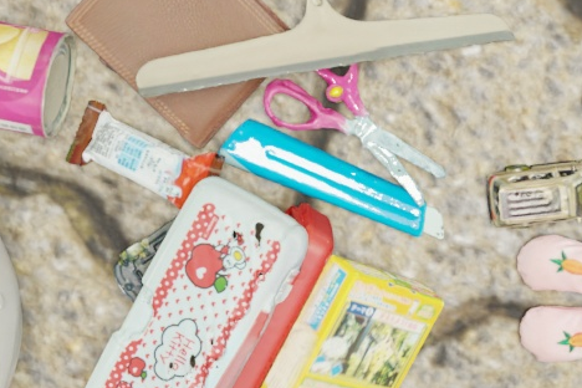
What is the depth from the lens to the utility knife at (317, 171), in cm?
75.4
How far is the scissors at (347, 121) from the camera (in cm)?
74.6
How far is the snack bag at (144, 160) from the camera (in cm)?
74.1
